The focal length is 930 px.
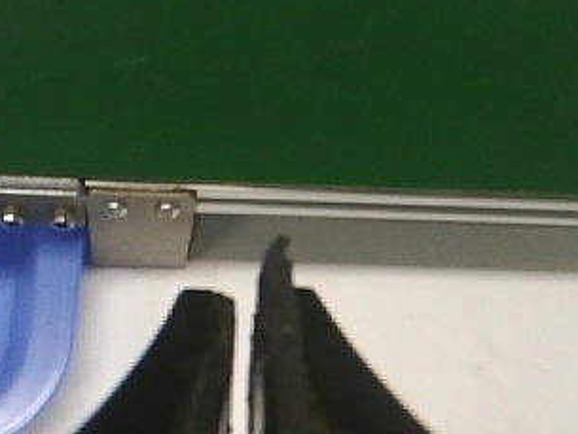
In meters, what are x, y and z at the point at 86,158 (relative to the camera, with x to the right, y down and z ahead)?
(-0.061, -0.018, 0.277)

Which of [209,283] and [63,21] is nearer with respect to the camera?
[63,21]

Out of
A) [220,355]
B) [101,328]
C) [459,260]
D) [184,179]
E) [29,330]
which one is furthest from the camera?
[459,260]

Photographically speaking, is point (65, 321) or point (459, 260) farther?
point (459, 260)

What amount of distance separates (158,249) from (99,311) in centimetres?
3.4

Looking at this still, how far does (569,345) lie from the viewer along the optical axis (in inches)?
13.94

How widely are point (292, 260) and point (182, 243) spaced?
0.165 ft

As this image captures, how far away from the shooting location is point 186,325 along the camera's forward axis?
0.105 metres

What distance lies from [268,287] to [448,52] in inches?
8.30

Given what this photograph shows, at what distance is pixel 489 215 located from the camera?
300 millimetres

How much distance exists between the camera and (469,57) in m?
0.310

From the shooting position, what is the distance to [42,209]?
278 millimetres

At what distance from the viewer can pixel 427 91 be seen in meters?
0.303

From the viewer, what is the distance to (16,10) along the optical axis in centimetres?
29.2

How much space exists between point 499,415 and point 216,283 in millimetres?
110

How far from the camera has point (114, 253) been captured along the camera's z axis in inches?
12.68

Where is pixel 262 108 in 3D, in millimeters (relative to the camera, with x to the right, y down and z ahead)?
(-8, -34, 292)

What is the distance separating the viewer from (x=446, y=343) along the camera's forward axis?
34.8cm

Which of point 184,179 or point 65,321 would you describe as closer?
point 184,179

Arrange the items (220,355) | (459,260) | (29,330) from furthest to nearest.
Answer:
(459,260) > (29,330) > (220,355)

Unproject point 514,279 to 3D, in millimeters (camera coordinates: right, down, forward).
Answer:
(85, 23, 361)

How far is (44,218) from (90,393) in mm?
71

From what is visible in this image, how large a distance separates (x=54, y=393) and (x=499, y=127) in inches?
6.49
